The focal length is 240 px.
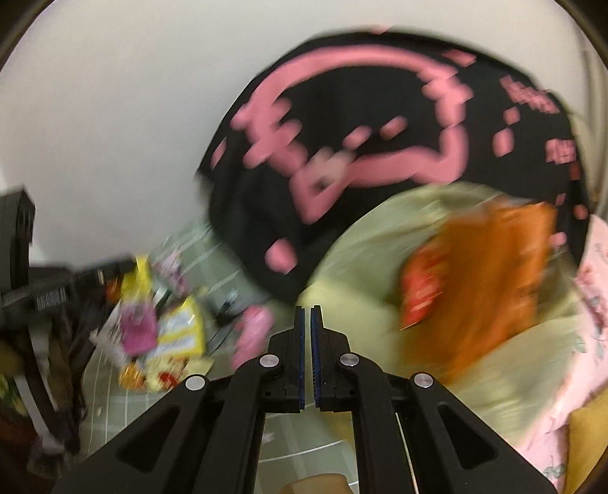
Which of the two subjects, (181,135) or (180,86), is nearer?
(180,86)

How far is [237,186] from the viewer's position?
0.288m

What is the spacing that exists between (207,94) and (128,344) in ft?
1.230

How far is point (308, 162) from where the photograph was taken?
27.8 cm

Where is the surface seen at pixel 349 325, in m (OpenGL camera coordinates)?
(0.036, -0.062, -0.178)

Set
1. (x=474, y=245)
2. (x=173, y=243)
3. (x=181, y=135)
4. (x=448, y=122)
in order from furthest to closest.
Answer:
(x=173, y=243), (x=181, y=135), (x=448, y=122), (x=474, y=245)

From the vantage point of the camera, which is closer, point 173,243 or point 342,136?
point 342,136

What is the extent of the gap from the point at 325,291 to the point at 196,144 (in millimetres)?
289

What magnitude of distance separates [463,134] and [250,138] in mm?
275

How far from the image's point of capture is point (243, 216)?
0.977ft

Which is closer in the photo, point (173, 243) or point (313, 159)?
point (313, 159)

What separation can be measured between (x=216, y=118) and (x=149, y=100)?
11.4 centimetres

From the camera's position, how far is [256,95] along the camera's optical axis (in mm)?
251

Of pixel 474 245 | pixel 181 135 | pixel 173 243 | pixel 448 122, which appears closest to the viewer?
pixel 474 245

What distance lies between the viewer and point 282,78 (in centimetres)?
24.4

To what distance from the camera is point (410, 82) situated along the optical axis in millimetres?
217

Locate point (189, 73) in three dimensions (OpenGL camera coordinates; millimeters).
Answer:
(-161, 247, -239)

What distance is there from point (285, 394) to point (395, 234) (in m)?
0.170

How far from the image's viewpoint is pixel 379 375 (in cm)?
6.7

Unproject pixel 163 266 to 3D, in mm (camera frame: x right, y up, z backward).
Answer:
(-251, -32, -371)

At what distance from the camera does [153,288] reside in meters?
0.293

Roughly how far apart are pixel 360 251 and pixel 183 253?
29.3cm

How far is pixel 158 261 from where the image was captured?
1.240 ft
